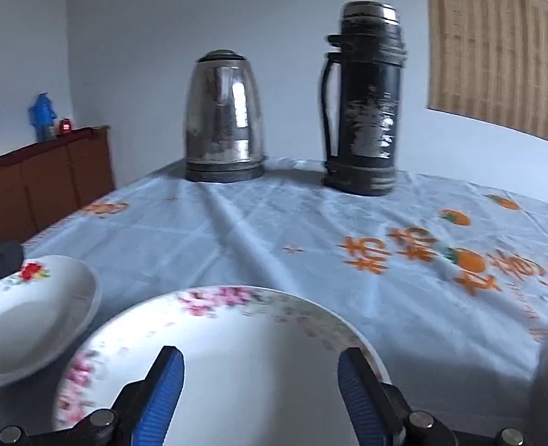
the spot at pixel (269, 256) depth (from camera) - 34.3 cm
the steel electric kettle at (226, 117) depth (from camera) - 57.3 cm
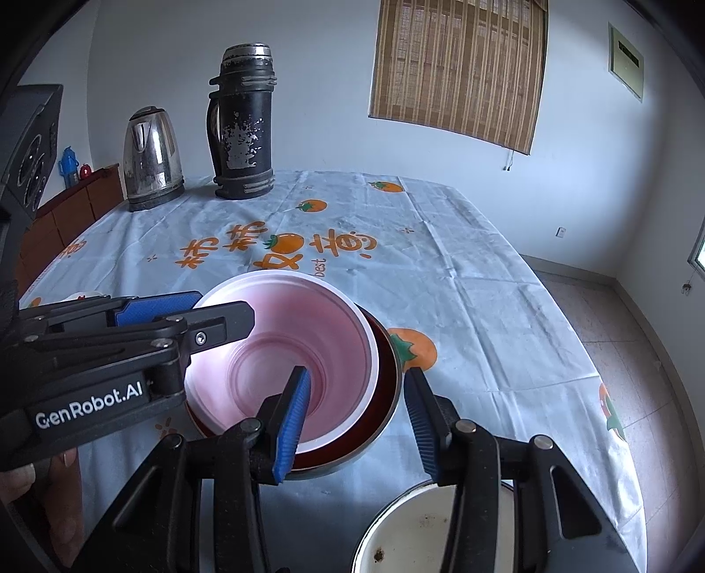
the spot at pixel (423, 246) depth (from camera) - 38.7 cm
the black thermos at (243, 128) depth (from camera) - 39.5 cm
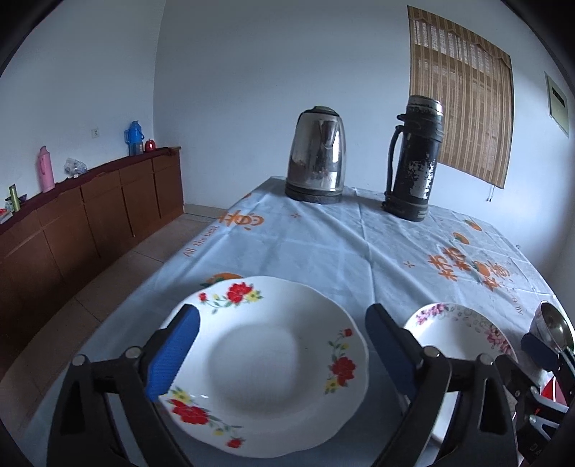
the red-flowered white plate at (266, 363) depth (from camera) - 17.5 cm
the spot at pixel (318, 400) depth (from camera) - 13.7 cm
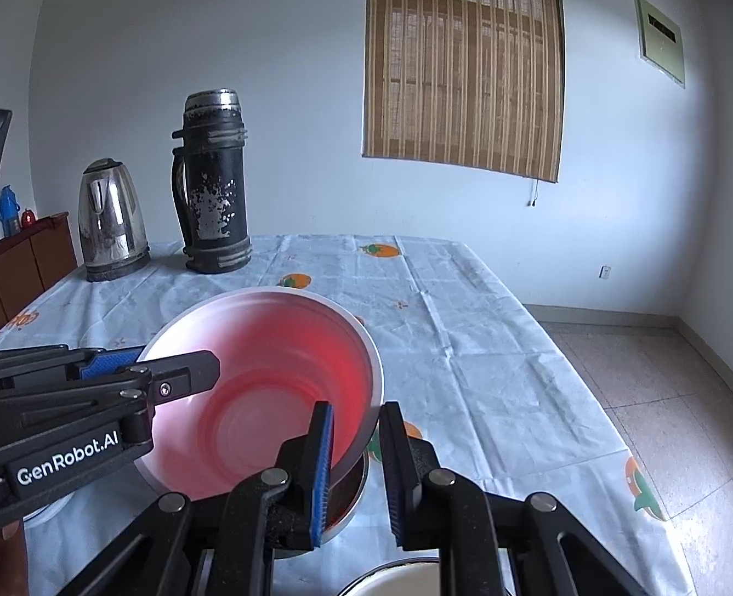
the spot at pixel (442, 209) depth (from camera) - 182.9 cm
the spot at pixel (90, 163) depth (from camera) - 155.2 cm
